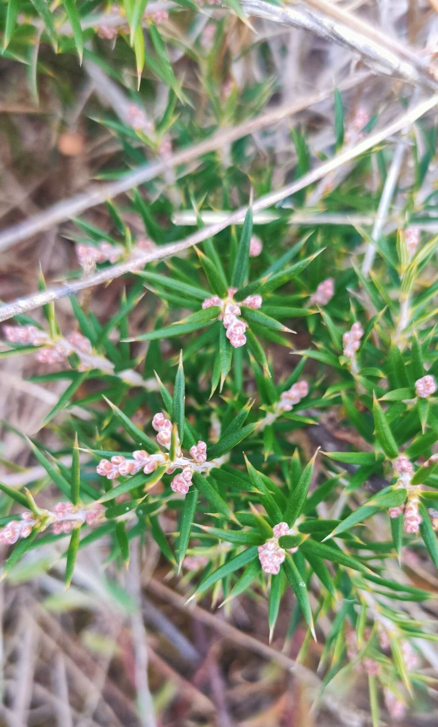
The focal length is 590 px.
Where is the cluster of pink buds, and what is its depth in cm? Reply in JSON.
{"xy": [158, 459], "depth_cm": 12.1}
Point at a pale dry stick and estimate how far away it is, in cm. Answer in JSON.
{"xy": [383, 206], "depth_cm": 17.1}
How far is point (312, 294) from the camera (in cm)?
16.9
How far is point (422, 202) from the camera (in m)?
0.172
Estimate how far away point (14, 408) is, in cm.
23.9
